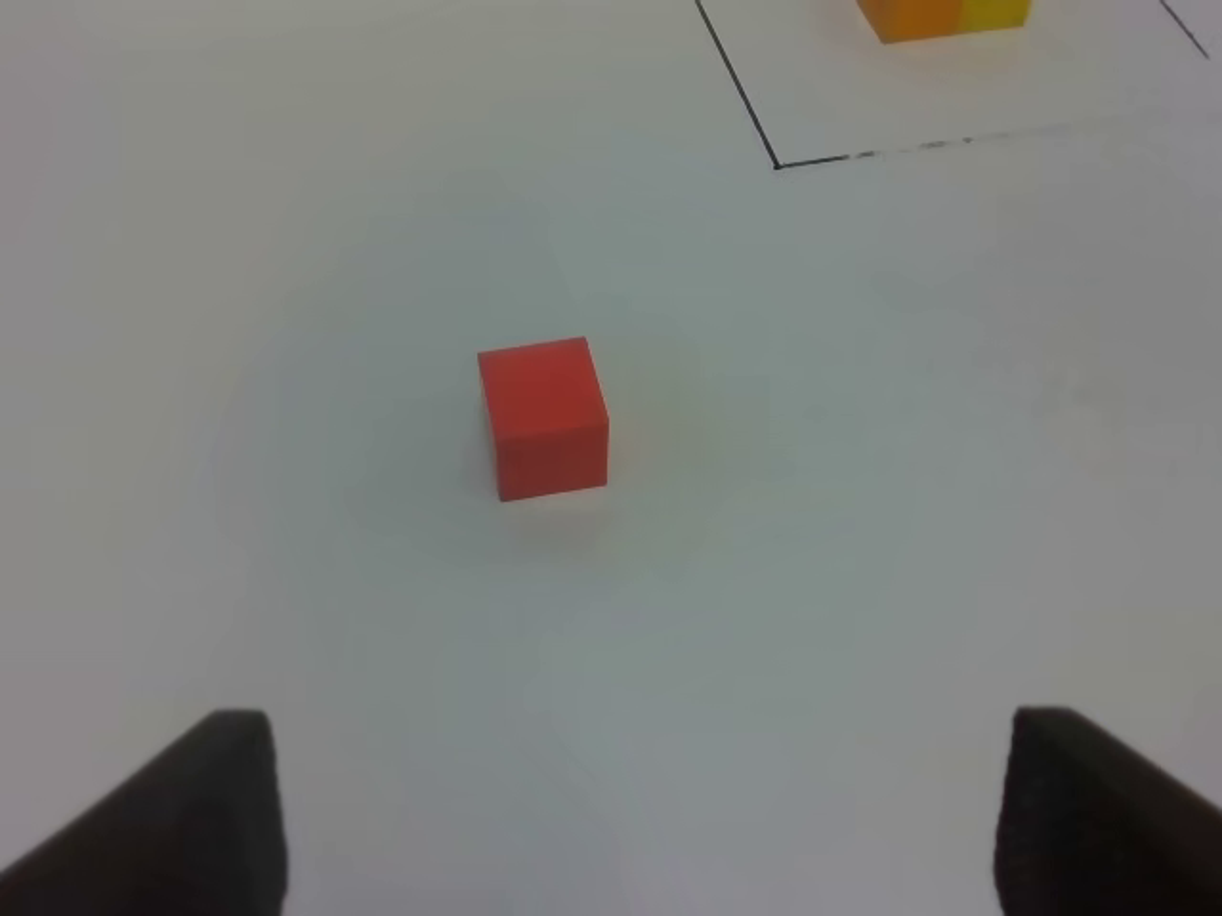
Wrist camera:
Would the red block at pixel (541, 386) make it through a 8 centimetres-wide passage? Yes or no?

yes

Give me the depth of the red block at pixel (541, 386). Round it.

16 inches

